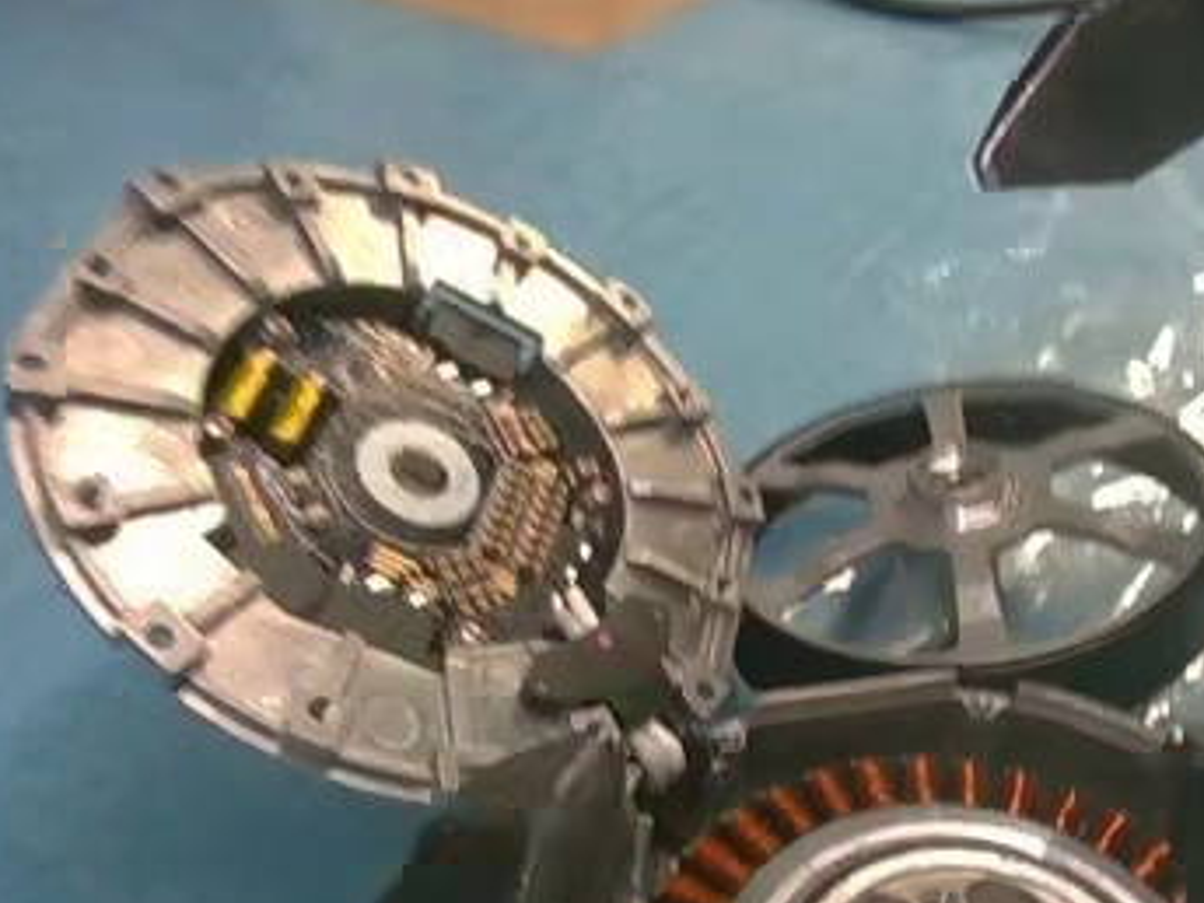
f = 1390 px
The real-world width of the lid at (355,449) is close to 0.089m.
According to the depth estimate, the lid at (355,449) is 0.168m from the camera.
